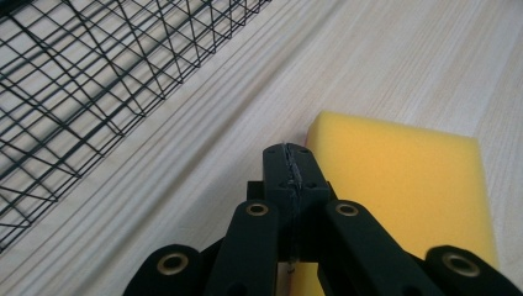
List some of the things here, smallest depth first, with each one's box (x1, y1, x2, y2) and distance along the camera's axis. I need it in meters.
yellow sponge: [292, 112, 497, 296], 0.106 m
black wire basket: [0, 0, 268, 253], 0.140 m

